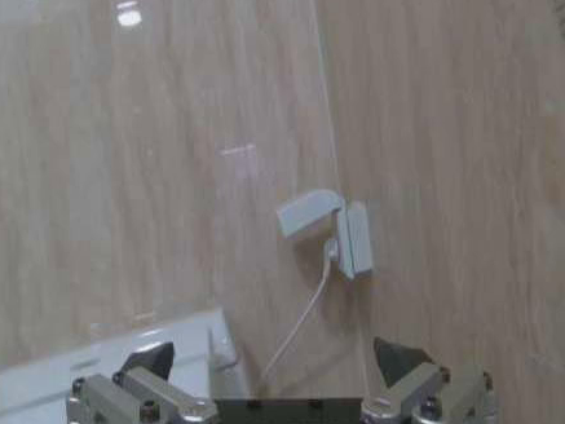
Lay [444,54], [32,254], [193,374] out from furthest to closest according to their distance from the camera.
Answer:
[32,254], [193,374], [444,54]

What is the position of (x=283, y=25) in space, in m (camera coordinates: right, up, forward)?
(0.002, 0.291, 0.874)

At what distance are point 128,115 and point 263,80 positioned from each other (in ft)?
0.92

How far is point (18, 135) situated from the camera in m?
0.81

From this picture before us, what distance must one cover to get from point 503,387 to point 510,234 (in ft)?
0.39

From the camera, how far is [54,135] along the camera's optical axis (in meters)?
0.82

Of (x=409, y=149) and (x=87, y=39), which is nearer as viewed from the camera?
(x=409, y=149)

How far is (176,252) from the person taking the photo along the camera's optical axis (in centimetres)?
84.3

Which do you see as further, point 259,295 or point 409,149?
point 259,295

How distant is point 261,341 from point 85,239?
0.39m

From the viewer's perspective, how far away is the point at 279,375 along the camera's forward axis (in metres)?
0.82

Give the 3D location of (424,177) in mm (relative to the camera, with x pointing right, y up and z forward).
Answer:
(171, 31, 514)

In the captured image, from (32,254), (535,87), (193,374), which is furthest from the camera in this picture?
(32,254)

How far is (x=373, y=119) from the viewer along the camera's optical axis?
0.65 meters

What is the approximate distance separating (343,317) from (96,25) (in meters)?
0.67

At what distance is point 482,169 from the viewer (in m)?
0.40

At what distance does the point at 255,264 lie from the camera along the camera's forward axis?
854mm

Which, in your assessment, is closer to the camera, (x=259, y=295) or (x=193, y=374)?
(x=193, y=374)

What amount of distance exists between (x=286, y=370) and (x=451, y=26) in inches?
22.52

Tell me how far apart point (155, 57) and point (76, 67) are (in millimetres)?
160

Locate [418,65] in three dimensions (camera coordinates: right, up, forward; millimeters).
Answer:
(156, 127, 490)

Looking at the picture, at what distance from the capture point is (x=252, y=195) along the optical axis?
85.5 cm

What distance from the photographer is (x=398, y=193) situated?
600 millimetres
